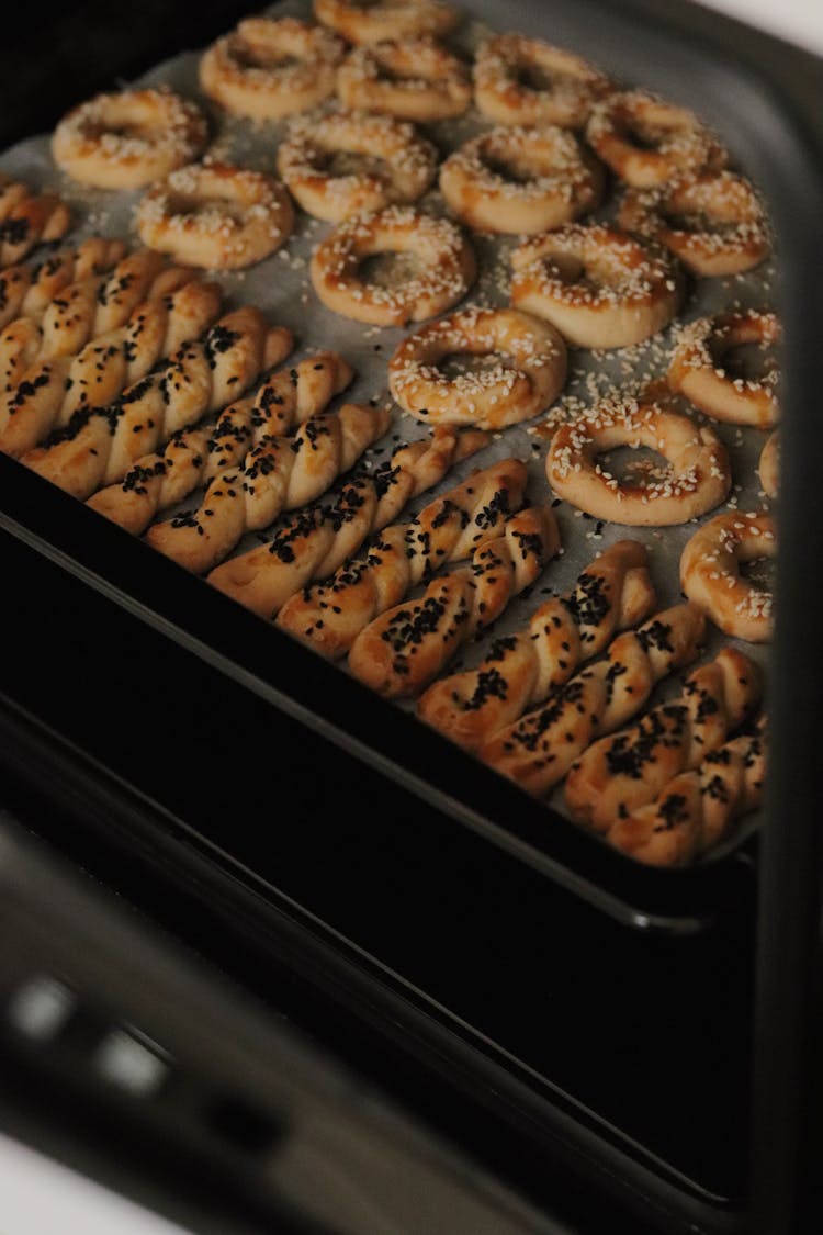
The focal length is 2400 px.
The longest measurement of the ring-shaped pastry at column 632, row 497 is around 6.1 cm.
